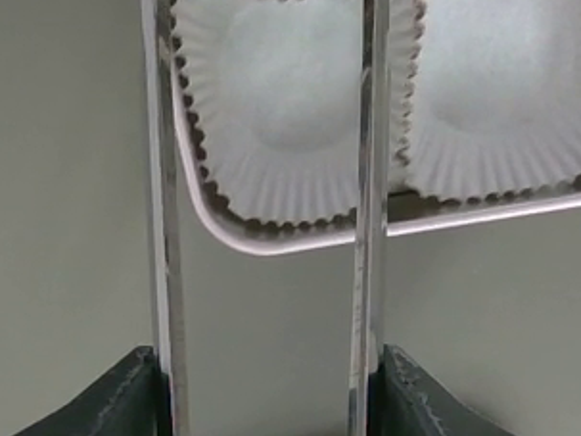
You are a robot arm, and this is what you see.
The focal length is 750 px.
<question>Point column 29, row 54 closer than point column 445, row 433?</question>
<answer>Nope</answer>
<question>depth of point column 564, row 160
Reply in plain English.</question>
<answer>Depth: 21.5 cm.</answer>
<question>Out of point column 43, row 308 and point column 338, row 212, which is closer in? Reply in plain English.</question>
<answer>Point column 338, row 212, by the look of it.</answer>
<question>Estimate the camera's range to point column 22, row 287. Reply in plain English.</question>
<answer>I'd estimate 26.3 cm.</answer>
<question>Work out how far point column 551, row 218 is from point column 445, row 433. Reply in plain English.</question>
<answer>~16.8 cm</answer>
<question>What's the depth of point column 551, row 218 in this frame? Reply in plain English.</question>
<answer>Looks like 25.0 cm.</answer>
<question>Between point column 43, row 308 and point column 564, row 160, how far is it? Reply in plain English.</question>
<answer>~18.0 cm</answer>
